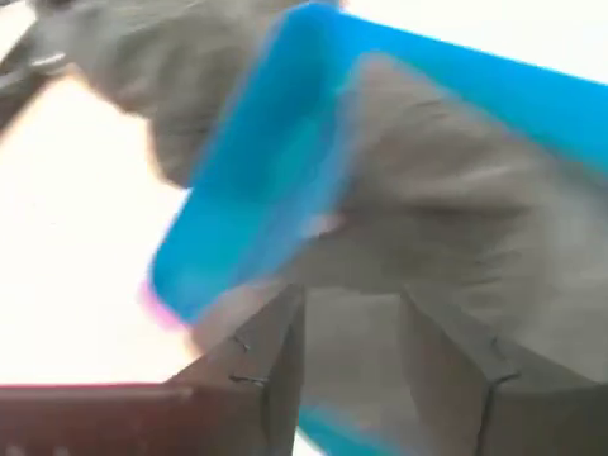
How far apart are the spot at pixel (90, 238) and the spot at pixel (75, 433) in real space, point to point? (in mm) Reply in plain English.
The distance of the spot at pixel (90, 238) from the spot at pixel (75, 433) is about 372 millimeters.
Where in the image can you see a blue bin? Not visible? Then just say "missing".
(246, 209)
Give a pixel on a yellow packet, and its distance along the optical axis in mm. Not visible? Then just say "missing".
missing
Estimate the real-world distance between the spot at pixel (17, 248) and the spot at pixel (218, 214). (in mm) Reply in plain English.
The straight-line distance between the spot at pixel (17, 248) and the spot at pixel (218, 214) is 272 millimeters.
